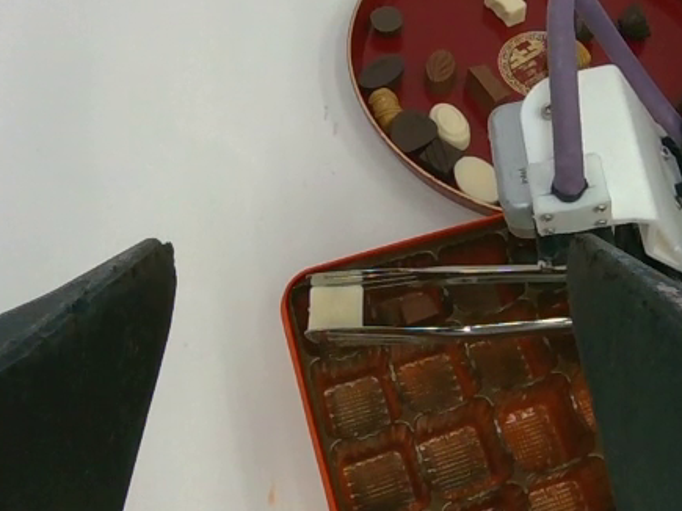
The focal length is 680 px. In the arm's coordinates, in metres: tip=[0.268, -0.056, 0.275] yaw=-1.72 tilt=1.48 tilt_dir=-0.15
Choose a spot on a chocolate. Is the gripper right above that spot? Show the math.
Chocolate: at (383, 72)
Going straight down, the gripper lands at: (382, 471)
Offset right in the picture ≈ 0.004 m
Offset up in the picture ≈ 0.271 m
Picture right, in the arm's axes = (cos(yaw), sin(yaw)) = (cos(-1.72), sin(-1.72)) = (-0.149, -0.989)
Picture up, in the arm's axes = (-sin(yaw), cos(yaw)) = (0.989, -0.149)
Move = offset right × picture right + offset up × picture up = 0.004 × (-0.149, -0.989) + 0.271 × (0.989, -0.149) = (0.267, -0.044) m
Target = tip + move = (0.268, -0.056) + (0.267, -0.044) = (0.535, -0.100) m
Distance to move = √(0.267² + (-0.044)²) = 0.271 m
Lined up (within 0.02 m)? 0.271 ≥ 0.02, so no
